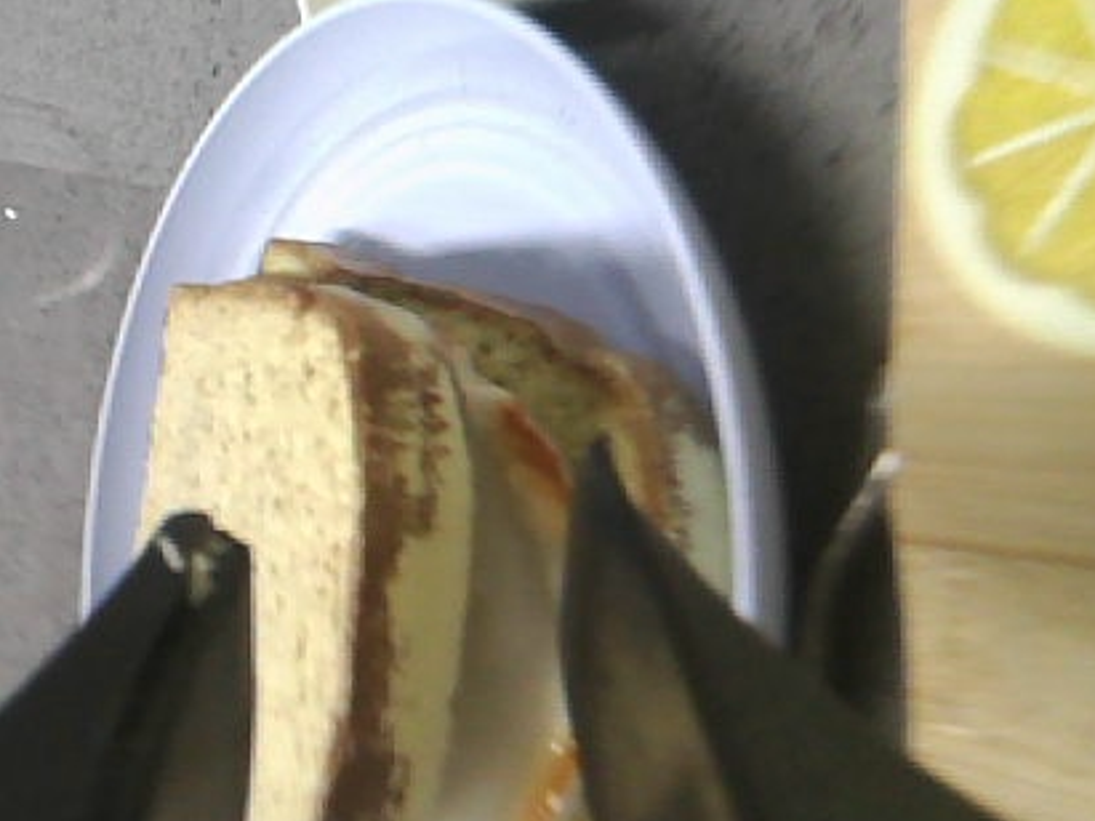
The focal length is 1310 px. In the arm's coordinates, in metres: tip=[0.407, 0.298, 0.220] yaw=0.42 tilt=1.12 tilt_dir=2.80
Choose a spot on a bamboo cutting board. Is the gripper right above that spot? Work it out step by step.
Bamboo cutting board: at (1064, 489)
Where the gripper would land: (984, 616)
Gap right in the picture ≈ 0.013 m
Gap up in the picture ≈ 0.014 m
Picture right, in the arm's axes = (cos(yaw), sin(yaw)) = (cos(0.42), sin(0.42)) = (0.913, 0.408)
Picture up, in the arm's axes = (-sin(yaw), cos(yaw)) = (-0.408, 0.913)
Move = gap right × picture right + gap up × picture up = 0.013 × (0.913, 0.408) + 0.014 × (-0.408, 0.913) = (0.006, 0.018) m
Target = tip + move = (0.407, 0.298) + (0.006, 0.018) = (0.413, 0.316) m
Length of the move = √(0.006² + 0.018²) = 0.019 m
Lined up (within 0.02 m)? 0.019 < 0.02, so yes
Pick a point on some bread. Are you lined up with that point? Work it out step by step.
Bread: at (307, 427)
Where the gripper would land: (984, 616)
Gap right in the picture ≈ -0.068 m
Gap up in the picture ≈ 0.029 m
Picture right, in the arm's axes = (cos(yaw), sin(yaw)) = (cos(0.42), sin(0.42)) = (0.913, 0.408)
Picture up, in the arm's axes = (-sin(yaw), cos(yaw)) = (-0.408, 0.913)
Move = gap right × picture right + gap up × picture up = -0.068 × (0.913, 0.408) + 0.029 × (-0.408, 0.913) = (-0.074, -0.001) m
Target = tip + move = (0.407, 0.298) + (-0.074, -0.001) = (0.333, 0.297) m
Length of the move = √((-0.074)² + (-0.001)²) = 0.074 m
Lined up (within 0.02 m)? 0.074 ≥ 0.02, so no
